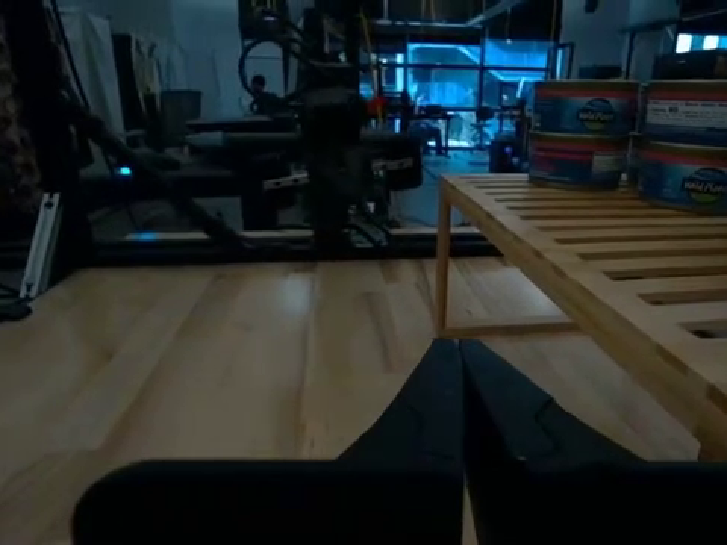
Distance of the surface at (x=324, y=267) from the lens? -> Approximately 74.1 cm.
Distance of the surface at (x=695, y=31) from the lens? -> Approximately 430.9 cm.
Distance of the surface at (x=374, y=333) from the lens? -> Approximately 52.9 cm.
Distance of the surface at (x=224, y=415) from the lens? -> Approximately 39.7 cm.
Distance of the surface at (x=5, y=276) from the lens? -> Approximately 72.8 cm.
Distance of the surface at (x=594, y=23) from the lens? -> Approximately 455.8 cm.
